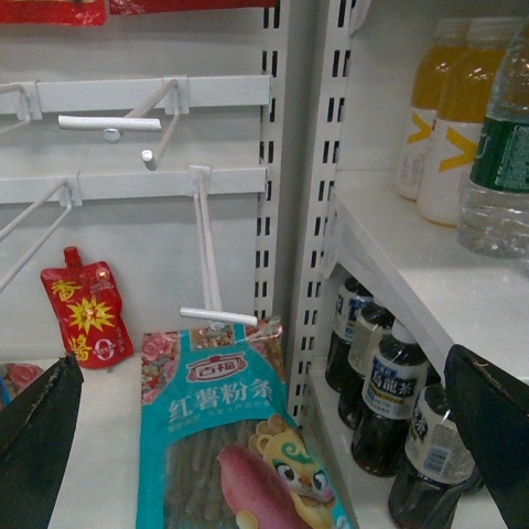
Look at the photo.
How far should the end effector advance along its axis to be level with the snack pouch located at (226, 462)? Use cm.
About 21 cm.
Move the jaws to point at the snack pouch located at (226, 462): how far each way? Use cm.
Left: 0 cm and down: 31 cm.
